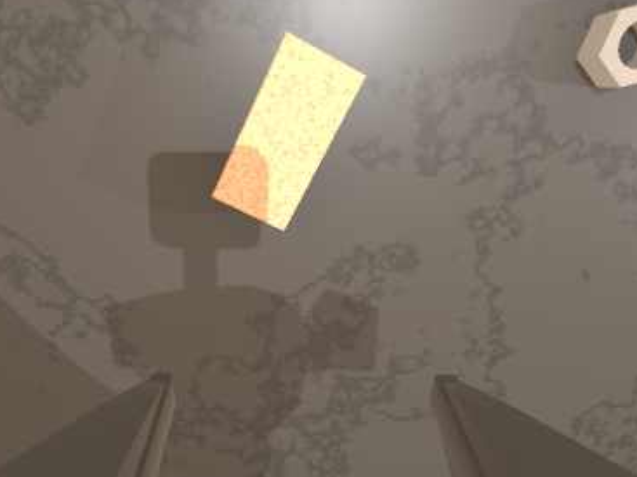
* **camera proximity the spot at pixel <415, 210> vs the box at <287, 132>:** The box at <287, 132>.
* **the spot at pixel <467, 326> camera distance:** 275 millimeters.
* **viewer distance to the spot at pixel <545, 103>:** 236 millimeters.
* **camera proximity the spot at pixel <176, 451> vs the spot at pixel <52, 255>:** The spot at pixel <52, 255>.
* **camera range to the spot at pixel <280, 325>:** 266 millimeters.
